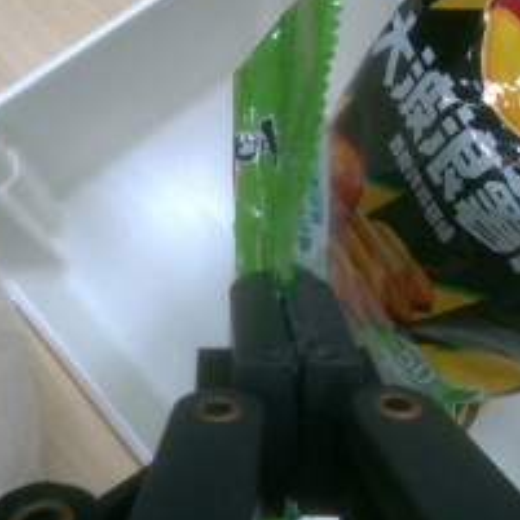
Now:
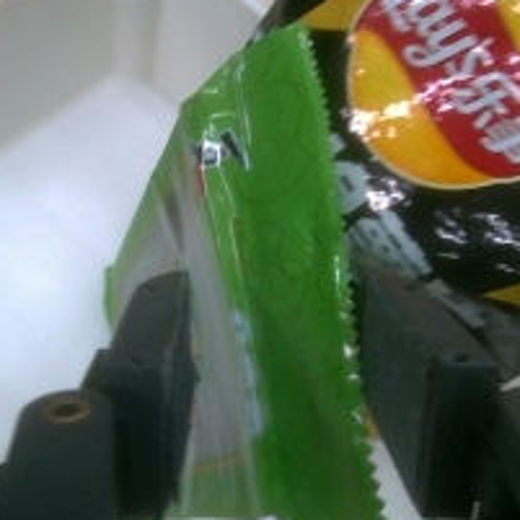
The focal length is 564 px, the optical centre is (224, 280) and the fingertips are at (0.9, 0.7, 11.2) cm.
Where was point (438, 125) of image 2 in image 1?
out of view
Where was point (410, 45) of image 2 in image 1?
out of view
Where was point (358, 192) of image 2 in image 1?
[486, 157]
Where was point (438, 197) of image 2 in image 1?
out of view
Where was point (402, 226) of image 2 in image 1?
out of view
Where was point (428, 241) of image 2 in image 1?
out of view
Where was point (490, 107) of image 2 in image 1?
out of view
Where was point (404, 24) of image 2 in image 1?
out of view
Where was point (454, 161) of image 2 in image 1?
out of view
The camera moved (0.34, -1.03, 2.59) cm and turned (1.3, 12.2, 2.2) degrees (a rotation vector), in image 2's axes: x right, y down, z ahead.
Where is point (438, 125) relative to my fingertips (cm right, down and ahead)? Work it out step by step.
Match in image 1: out of view, so can't triangulate
Depth by eye ~ 12.9 cm
Right of the camera = (x - centre x) * depth / focal length = (438 - 224) * 12.9 / 564 = 4.9 cm
Down from the camera = (y - centre y) * depth / focal length = (125 - 280) * 12.9 / 564 = -3.5 cm
From the fingertips = (right, down, depth) - fingertips = (4.9, -3.5, 12.9) - (0.9, 0.7, 11.2) = (4.0, -4.2, 1.7) cm
Between the fingers? no
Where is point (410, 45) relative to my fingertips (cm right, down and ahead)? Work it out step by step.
Match in image 1: out of view, so can't triangulate
Depth by eye ~ 13.1 cm
Right of the camera = (x - centre x) * depth / focal length = (410 - 224) * 13.1 / 564 = 4.3 cm
Down from the camera = (y - centre y) * depth / focal length = (45 - 280) * 13.1 / 564 = -5.5 cm
From the fingertips = (right, down, depth) - fingertips = (4.3, -5.5, 13.1) - (0.9, 0.7, 11.2) = (3.4, -6.2, 1.9) cm
Between the fingers? no
